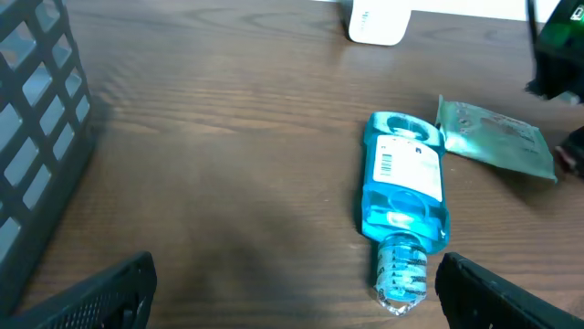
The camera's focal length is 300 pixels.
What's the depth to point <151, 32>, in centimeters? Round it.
38 centimeters
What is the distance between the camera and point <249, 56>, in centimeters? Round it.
38 centimeters
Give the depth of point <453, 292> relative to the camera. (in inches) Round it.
3 inches
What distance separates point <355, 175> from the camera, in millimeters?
276 millimeters
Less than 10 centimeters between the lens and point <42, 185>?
no
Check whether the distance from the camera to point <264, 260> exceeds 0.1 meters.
yes
